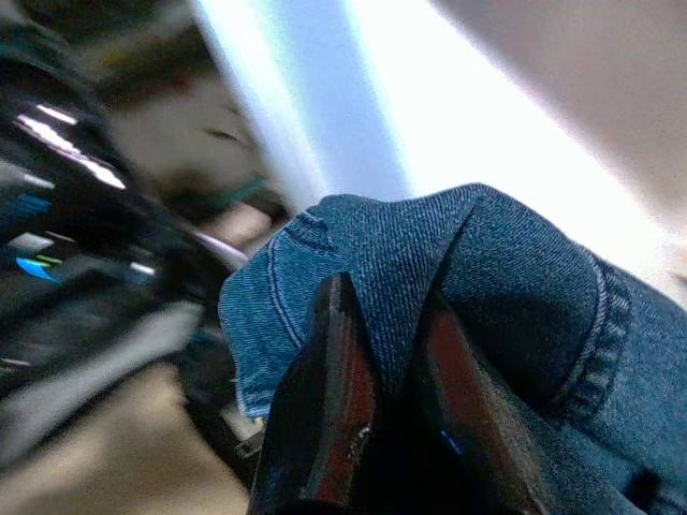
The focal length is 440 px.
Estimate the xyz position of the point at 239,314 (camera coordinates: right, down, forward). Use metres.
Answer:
(-0.029, 0.018, 0.123)

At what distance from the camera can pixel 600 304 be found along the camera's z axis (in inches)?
3.72

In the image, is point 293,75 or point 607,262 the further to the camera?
point 293,75

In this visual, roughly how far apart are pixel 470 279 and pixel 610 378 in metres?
0.04

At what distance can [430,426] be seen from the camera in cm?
6.1

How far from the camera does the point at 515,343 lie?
0.301 ft

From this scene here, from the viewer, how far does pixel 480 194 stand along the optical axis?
0.306 ft

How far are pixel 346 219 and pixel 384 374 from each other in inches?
1.59

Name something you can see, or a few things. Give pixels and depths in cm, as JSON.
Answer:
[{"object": "blue jeans", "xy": [472, 268], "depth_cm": 9.0}]

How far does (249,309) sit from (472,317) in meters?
0.06

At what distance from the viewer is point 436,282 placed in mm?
88

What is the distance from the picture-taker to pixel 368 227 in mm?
90

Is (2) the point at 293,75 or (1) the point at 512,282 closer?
(1) the point at 512,282

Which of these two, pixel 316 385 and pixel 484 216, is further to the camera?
pixel 484 216

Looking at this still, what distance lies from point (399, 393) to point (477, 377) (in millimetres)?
13

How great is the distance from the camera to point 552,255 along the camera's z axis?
0.309 feet

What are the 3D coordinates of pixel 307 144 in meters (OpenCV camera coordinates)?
(-0.027, -0.083, 0.331)

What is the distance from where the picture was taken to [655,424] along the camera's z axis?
0.314ft
